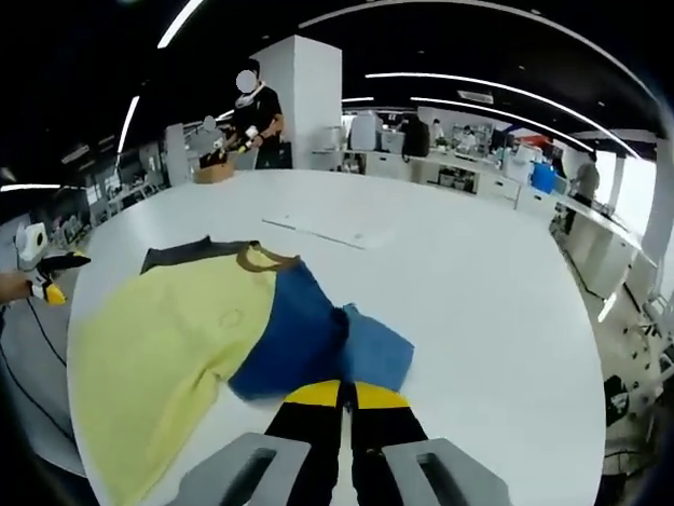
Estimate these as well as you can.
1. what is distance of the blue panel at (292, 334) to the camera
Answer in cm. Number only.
22.9
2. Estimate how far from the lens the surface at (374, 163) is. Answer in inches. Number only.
87.3
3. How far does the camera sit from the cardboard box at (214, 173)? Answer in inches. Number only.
45.2
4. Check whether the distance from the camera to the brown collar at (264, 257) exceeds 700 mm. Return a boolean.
False
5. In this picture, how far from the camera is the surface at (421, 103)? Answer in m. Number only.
4.765
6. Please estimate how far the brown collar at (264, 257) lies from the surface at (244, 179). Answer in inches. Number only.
34.7
